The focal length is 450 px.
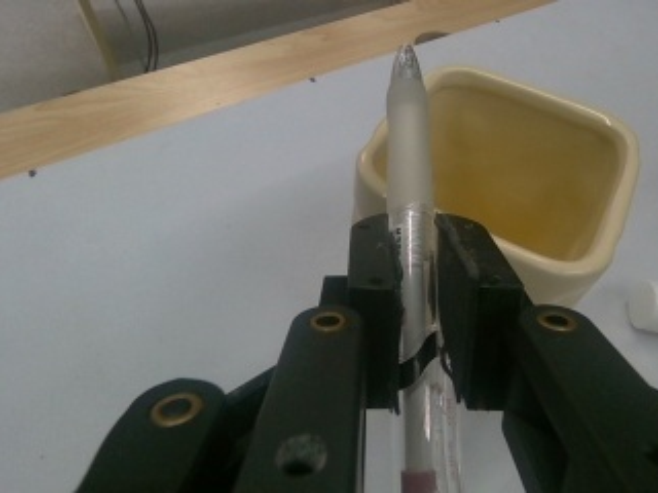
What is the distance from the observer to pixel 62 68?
1612mm

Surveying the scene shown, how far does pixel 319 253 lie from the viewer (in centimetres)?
25.2

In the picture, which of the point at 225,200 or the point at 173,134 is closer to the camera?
the point at 225,200

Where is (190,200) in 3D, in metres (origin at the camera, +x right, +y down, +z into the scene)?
(-0.083, -0.028, 0.276)

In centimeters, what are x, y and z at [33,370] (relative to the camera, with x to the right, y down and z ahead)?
(-13.4, 5.7, 21.4)

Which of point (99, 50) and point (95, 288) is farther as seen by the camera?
point (99, 50)

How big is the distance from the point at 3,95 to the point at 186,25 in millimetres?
630

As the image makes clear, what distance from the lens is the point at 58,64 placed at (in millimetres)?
1630

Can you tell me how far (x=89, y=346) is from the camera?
8.70 inches

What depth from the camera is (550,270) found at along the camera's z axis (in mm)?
115

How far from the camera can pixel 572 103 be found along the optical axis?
157 millimetres

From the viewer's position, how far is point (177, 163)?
295 millimetres

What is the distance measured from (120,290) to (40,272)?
0.046 metres

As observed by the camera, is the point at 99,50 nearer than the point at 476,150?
No

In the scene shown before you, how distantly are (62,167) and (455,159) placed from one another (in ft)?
0.804

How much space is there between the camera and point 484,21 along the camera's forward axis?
0.452m

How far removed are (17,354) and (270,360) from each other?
117 mm

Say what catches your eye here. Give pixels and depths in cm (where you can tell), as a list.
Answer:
- cup (537,173): 17.8 cm
- pen (410,196)
